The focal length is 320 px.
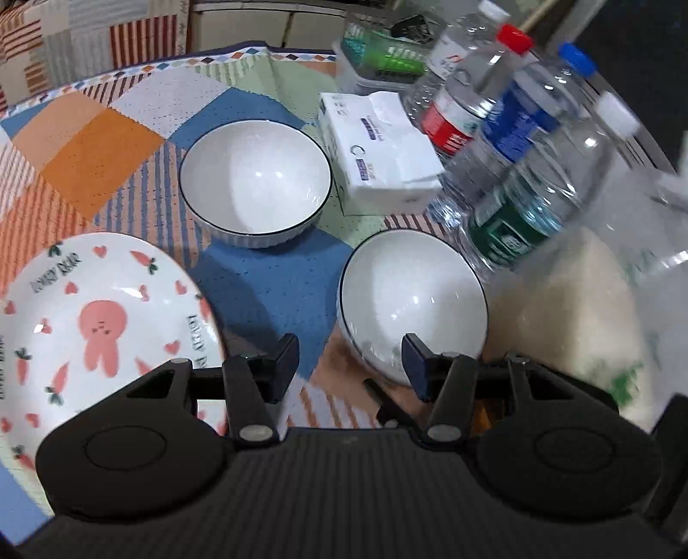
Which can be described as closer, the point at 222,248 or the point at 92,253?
the point at 92,253

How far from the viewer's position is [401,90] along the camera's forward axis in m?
0.355

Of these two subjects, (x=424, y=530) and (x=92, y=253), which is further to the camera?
(x=92, y=253)

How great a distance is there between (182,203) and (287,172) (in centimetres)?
10.2

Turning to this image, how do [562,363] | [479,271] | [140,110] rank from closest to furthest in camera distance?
[562,363] < [479,271] < [140,110]

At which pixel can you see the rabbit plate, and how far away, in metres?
[99, 318], 0.178 metres

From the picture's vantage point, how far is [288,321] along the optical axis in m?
0.248

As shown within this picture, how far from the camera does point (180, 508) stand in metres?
0.036

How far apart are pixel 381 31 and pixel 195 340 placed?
1.389ft

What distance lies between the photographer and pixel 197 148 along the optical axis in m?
0.224

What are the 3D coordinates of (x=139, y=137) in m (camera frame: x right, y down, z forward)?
(-0.229, -0.140, 0.277)

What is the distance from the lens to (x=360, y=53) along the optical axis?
32.8 cm

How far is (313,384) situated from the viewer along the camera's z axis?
23.2 centimetres

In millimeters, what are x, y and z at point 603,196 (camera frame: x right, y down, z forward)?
(185, -50, 173)

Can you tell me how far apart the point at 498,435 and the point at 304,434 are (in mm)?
41

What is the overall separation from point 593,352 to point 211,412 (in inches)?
9.57

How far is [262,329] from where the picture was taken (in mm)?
239

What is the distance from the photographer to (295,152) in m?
0.262
